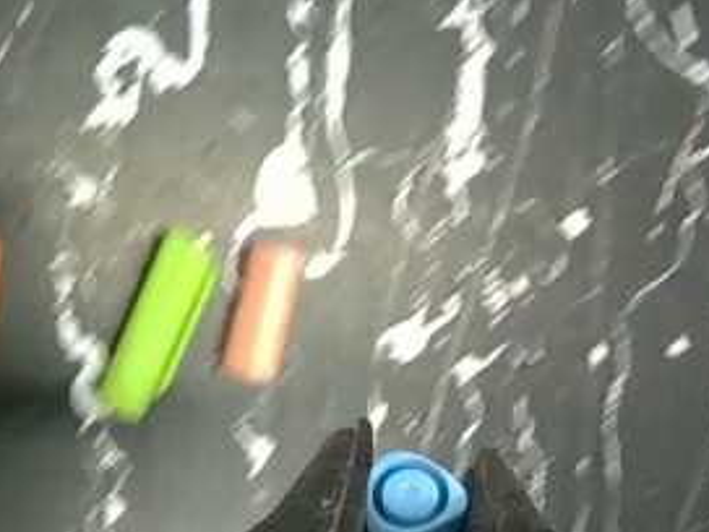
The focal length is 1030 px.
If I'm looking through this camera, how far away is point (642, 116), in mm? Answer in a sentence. From the viewpoint of this photo, point (642, 116) is 277 mm away.
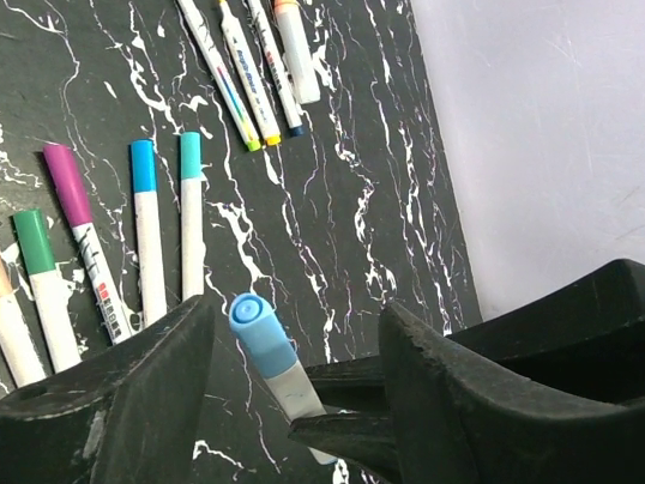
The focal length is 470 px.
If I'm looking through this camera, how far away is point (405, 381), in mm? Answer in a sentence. From the viewpoint of this photo, point (405, 381) is 110 mm away.
